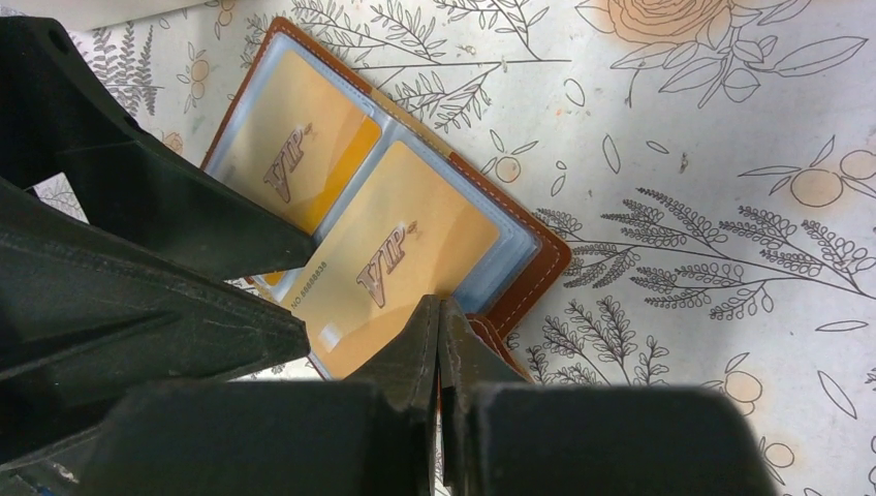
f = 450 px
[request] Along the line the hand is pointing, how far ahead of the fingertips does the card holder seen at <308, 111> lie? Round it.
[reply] 8 cm
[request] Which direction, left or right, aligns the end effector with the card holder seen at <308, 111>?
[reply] left
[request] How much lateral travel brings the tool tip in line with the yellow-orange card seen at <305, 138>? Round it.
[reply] left 6 cm
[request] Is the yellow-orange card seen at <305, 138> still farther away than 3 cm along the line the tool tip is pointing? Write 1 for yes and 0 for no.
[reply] 1
